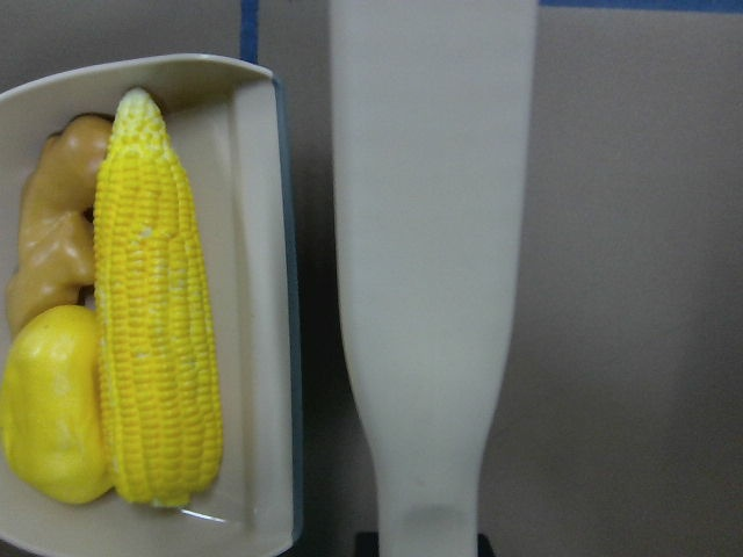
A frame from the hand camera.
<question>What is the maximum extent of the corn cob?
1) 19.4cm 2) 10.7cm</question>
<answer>1)</answer>
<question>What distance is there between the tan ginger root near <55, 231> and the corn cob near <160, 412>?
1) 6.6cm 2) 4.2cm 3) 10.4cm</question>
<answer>3)</answer>
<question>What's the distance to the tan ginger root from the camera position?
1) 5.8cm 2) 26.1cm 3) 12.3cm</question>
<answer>2)</answer>
